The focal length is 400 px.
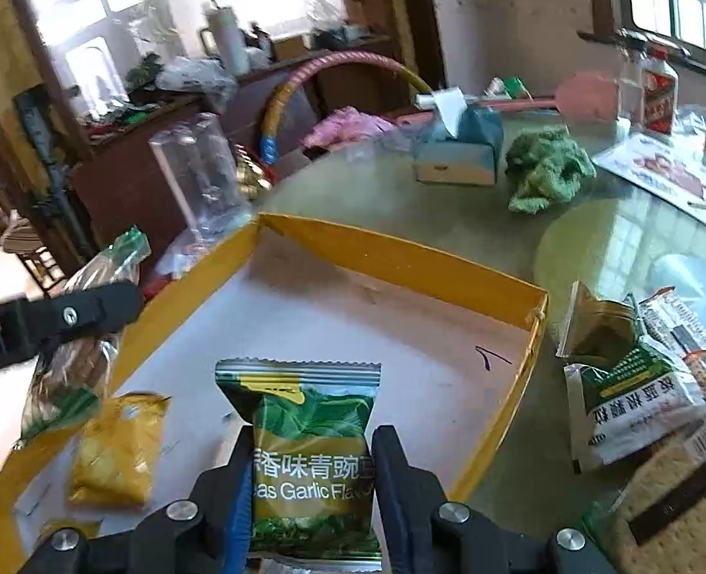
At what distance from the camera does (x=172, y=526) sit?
63 millimetres

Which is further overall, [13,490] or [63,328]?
[13,490]

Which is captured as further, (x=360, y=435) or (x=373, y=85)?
(x=373, y=85)

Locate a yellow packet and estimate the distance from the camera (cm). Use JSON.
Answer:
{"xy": [120, 449], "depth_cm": 18.4}

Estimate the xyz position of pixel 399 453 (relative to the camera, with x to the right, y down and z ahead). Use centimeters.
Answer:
(1.3, 4.4, 9.8)

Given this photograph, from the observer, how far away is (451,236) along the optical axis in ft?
1.12

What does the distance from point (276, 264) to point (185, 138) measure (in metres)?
0.23

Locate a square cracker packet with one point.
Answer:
[686, 507]

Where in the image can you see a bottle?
[654, 89]

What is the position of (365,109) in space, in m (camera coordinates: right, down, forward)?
(0.062, -0.711, 1.476)

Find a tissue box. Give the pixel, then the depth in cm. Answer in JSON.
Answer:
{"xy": [461, 147], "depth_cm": 37.3}

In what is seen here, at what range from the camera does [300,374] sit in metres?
0.11

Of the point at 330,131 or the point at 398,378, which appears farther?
the point at 330,131

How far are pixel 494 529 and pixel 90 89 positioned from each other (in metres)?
4.70

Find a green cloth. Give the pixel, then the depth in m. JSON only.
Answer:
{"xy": [544, 166], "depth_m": 0.346}

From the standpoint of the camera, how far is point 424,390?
0.21 metres

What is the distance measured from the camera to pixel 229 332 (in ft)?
0.88

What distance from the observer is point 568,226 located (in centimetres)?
33.2

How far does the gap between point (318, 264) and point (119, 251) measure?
162 mm

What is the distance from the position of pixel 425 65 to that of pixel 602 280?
5.527 ft

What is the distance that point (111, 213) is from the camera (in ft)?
3.39

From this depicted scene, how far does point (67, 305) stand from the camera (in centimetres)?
10.7
